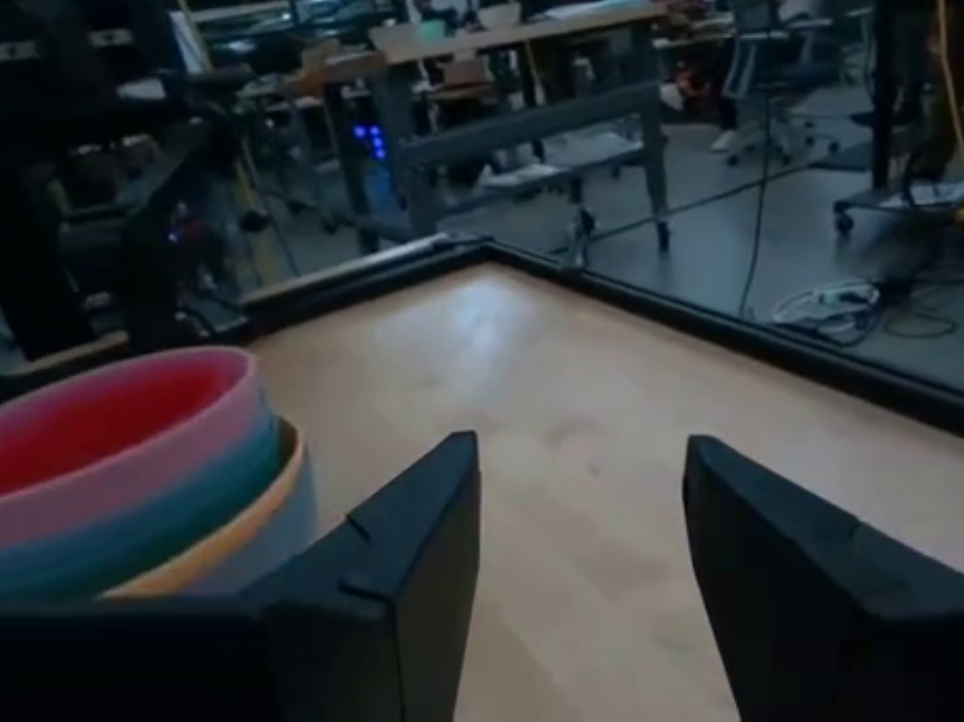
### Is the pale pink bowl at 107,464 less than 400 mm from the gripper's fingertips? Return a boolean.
True

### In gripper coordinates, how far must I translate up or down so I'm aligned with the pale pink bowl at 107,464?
Down: 71 mm

